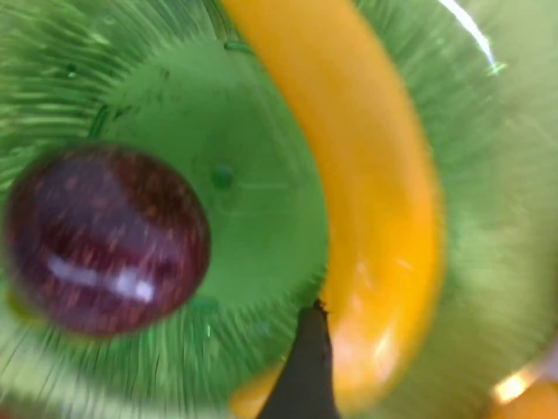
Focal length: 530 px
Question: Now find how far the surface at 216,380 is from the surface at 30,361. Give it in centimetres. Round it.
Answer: 7 cm

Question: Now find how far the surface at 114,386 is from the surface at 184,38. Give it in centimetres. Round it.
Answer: 13 cm

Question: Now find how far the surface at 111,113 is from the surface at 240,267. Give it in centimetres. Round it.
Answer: 8 cm

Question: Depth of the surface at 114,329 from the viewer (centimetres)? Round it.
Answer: 15 cm

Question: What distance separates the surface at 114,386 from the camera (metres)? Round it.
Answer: 0.20 m

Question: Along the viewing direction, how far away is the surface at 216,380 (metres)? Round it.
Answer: 0.20 m

